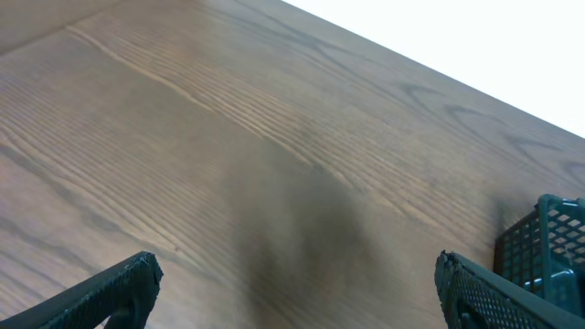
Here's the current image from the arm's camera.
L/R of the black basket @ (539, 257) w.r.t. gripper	right
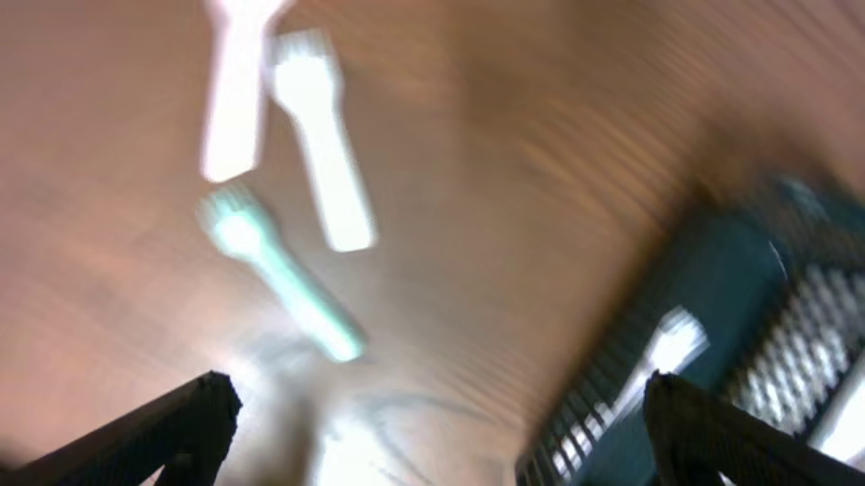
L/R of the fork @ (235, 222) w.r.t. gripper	left
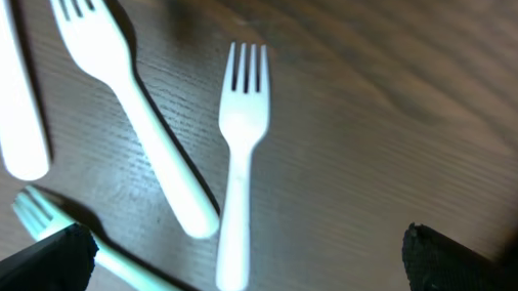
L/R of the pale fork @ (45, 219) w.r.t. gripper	left
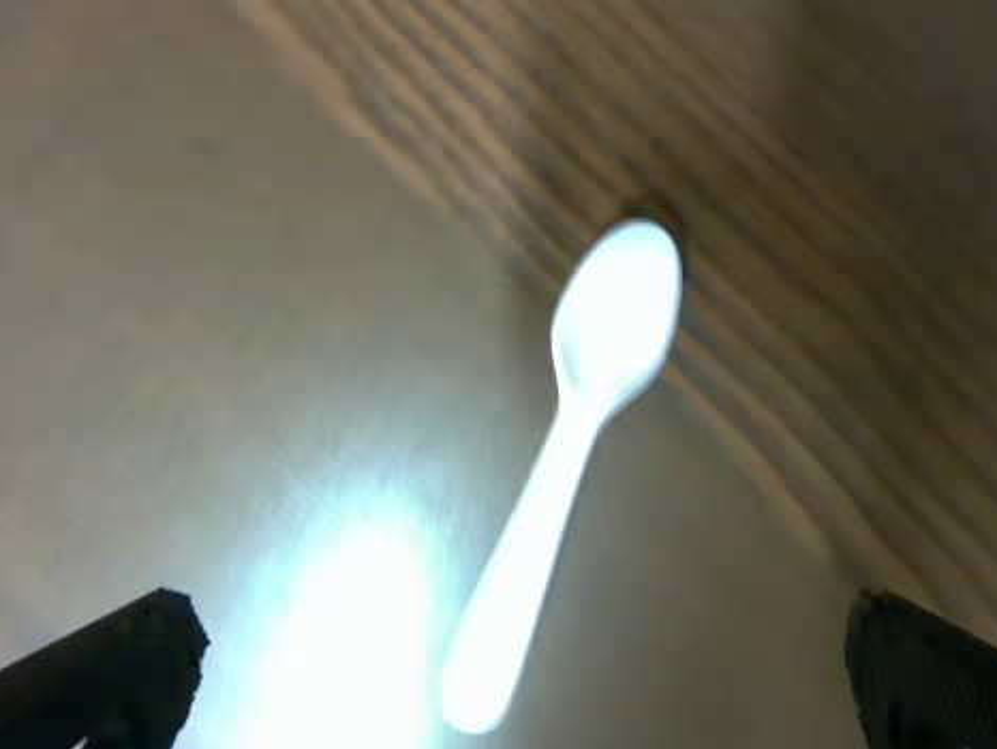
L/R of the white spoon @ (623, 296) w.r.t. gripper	right
